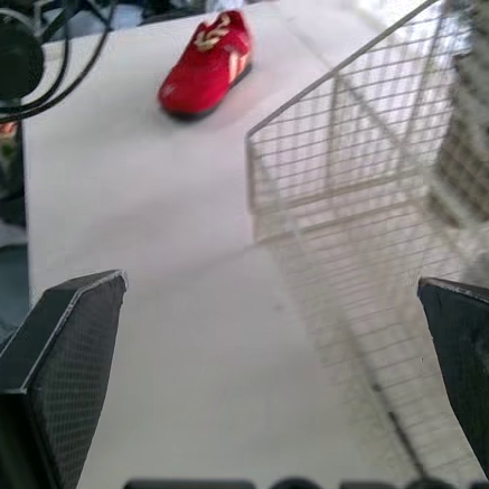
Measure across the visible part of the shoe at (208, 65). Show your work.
Actual size ≈ 7.2 cm
Endpoints: (184, 50), (236, 83)
Size in the image = √((236 − 184)² + (83 − 50)²) = 62 px
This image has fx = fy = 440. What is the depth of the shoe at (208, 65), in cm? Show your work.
Distance = focal length × actual size ÷ size in the image = 440 × 7.2 ÷ 62 = 51.1 cm
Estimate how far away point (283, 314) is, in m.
0.35
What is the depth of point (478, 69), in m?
0.26
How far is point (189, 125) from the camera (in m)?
0.50
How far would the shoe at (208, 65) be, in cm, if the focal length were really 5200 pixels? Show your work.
Distance = focal length × actual size ÷ size in the image = 5200 × 7.2 ÷ 62 = 603.9 cm
